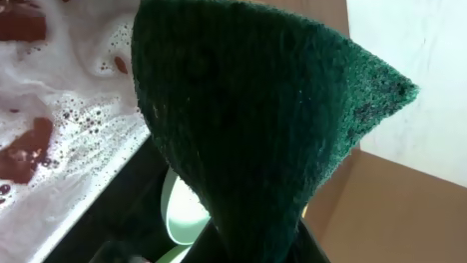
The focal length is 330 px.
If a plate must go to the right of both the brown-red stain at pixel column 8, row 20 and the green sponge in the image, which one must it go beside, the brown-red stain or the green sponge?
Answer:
the green sponge
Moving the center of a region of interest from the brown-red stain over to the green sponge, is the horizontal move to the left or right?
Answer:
right
